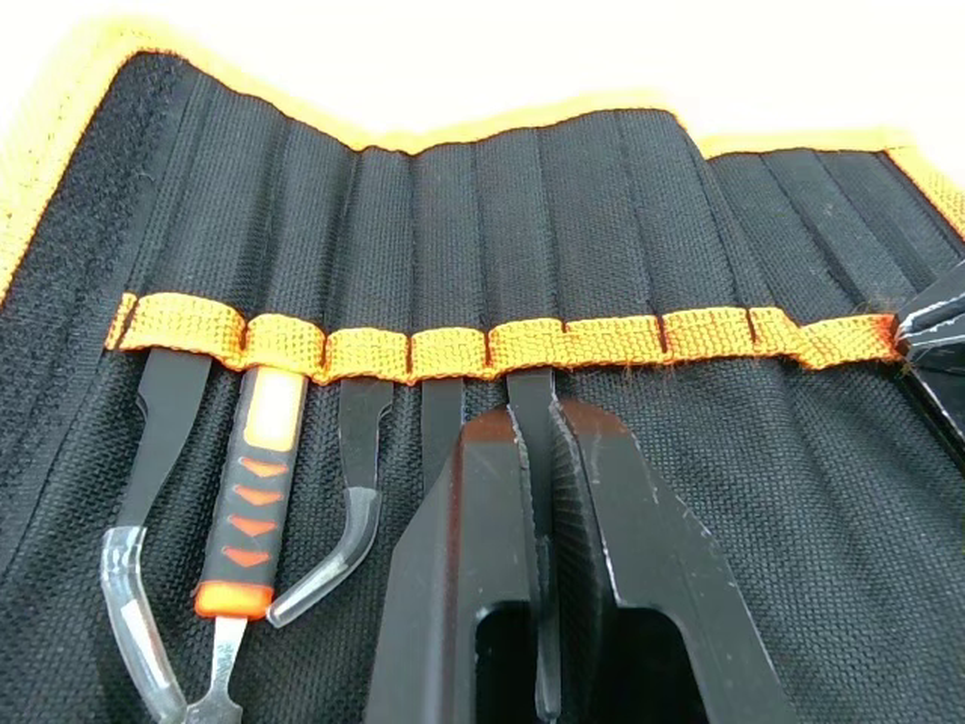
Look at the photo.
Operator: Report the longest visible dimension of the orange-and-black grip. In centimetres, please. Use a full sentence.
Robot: Lengthwise, the orange-and-black grip comes in at around 3.9 cm.
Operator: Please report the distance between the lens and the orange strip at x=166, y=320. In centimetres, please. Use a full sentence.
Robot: In camera coordinates, the orange strip at x=166, y=320 has a depth of 10.0 cm.
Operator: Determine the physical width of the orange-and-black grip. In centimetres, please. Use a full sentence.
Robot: The breadth of the orange-and-black grip is about 1.0 cm.
